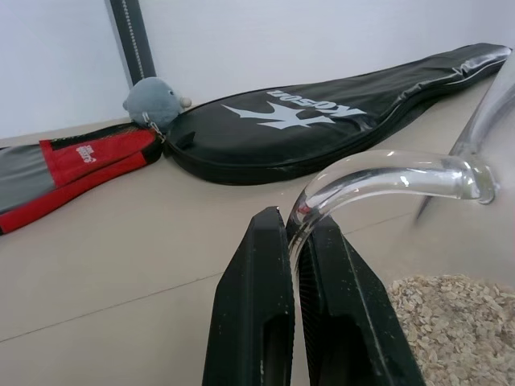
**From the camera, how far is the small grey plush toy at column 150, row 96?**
~0.400 m.

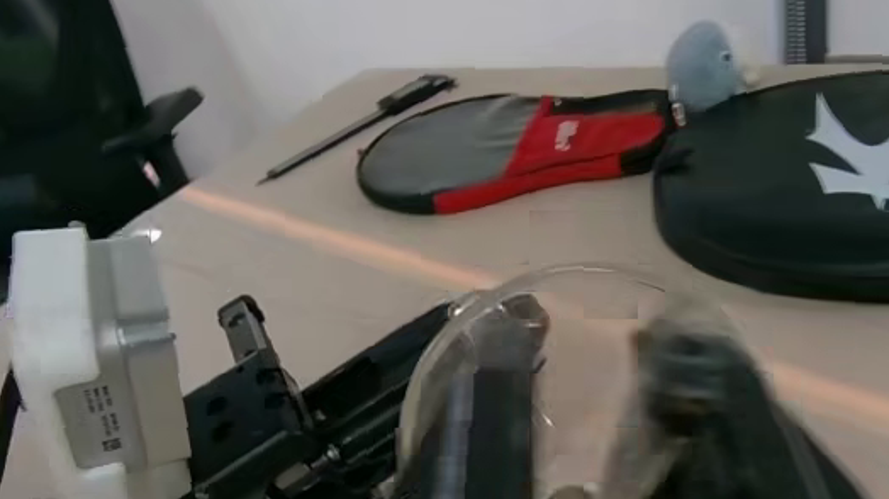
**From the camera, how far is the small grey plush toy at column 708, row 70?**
~0.484 m.

